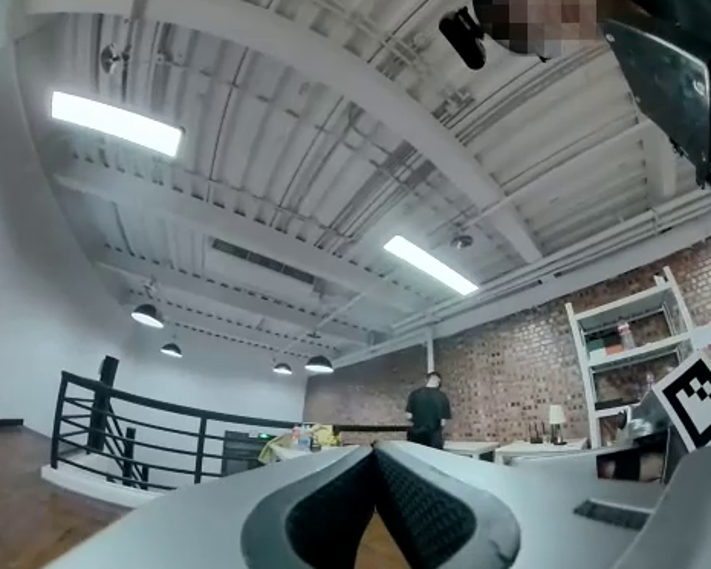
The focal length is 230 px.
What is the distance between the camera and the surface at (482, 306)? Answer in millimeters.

2933 mm.

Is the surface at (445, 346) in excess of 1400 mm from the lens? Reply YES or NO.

YES.

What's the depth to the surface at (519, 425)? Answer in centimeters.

186.5 cm.

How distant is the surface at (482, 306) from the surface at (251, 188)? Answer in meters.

3.124 m.

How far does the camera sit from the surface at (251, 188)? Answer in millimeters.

2177 mm.

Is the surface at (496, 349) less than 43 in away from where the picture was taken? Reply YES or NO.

NO.

